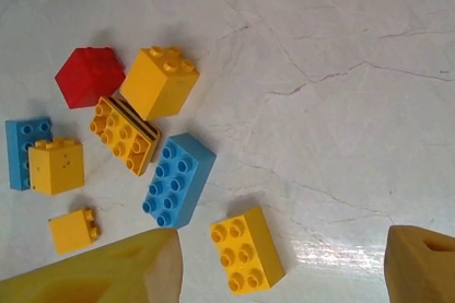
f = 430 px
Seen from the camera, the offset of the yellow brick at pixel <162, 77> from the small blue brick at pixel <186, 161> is 1.4cm to the left, 5.6cm up and 0.7cm back.
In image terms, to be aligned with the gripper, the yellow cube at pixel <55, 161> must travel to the right.
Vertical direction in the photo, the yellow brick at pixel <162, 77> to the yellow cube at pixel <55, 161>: down.
